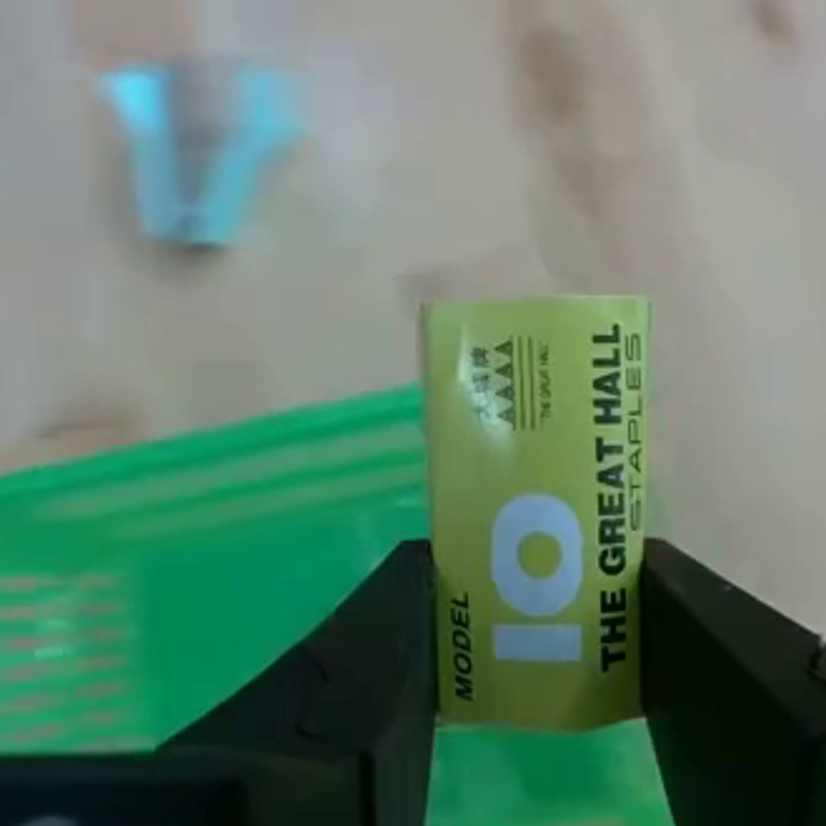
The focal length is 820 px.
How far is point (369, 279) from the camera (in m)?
0.245
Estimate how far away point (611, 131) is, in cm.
24.4
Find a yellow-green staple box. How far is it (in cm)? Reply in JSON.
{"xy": [534, 361], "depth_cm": 9.0}
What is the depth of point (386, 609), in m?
0.082
